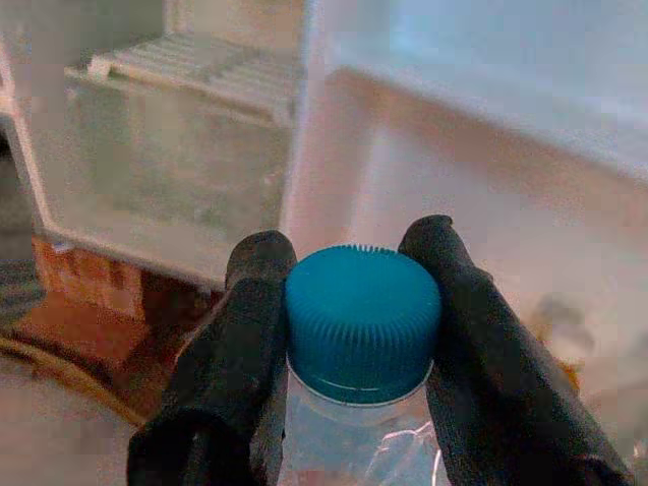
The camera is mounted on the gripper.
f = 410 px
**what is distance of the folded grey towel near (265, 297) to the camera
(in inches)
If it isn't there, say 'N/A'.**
N/A

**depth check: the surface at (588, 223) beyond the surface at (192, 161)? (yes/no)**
No.

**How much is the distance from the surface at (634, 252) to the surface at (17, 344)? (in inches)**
Approximately 32.2in.

